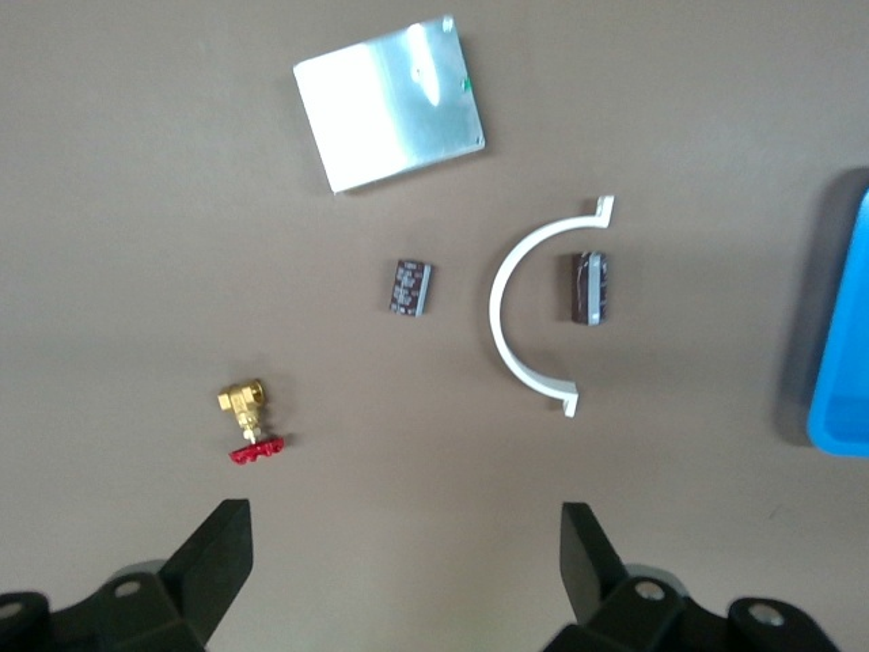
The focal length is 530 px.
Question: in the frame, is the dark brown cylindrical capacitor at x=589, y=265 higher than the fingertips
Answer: yes

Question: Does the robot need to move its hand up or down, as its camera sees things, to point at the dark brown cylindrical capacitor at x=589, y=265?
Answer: up

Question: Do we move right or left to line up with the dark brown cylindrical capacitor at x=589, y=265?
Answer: right

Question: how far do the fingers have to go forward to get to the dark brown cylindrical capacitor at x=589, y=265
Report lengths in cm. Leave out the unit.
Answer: 29.3

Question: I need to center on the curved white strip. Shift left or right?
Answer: right

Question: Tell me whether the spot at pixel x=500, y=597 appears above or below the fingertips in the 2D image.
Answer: below

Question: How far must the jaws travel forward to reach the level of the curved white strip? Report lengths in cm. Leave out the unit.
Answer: 32.3

